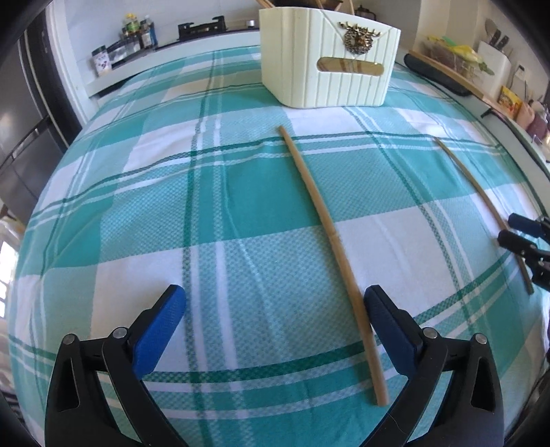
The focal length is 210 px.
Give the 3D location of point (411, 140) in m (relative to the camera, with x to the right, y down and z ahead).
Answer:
(0.161, -0.102, 0.194)

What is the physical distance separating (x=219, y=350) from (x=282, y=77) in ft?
0.849

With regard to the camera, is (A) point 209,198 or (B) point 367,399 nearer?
(B) point 367,399

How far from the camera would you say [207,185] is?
0.502 ft

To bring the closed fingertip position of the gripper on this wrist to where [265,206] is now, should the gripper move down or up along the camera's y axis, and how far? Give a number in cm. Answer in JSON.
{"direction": "up", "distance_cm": 4.9}

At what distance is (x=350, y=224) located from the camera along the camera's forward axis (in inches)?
5.25

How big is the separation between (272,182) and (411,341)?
5.21 inches

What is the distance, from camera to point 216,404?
77 mm

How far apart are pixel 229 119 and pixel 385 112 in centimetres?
20.3

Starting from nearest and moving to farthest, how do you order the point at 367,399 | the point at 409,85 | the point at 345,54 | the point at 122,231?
the point at 367,399, the point at 122,231, the point at 345,54, the point at 409,85

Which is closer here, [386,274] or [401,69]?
[386,274]

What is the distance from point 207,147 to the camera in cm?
17.9

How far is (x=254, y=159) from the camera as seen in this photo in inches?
6.60

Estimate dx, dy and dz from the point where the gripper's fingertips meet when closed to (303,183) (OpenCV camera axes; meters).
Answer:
(0.022, -0.068, 0.023)

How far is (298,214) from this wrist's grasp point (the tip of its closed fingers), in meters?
0.047

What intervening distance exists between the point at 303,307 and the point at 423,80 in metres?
0.653

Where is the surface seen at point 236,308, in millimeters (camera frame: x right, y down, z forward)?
(-20, 43, 106)

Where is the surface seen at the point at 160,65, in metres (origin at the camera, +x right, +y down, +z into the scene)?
(-0.334, -0.482, 0.423)

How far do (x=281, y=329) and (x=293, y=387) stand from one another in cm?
3.2

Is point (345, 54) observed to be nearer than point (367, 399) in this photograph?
No

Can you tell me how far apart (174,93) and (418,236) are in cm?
38.2

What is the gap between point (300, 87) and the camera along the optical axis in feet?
0.639

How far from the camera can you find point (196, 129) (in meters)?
0.198

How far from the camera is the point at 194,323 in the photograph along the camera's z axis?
3.98 inches

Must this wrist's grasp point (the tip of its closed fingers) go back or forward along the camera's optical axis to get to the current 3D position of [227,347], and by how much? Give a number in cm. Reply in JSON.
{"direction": "back", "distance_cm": 3.6}

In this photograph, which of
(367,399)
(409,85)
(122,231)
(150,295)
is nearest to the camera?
(367,399)

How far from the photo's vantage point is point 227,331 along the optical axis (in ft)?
0.327
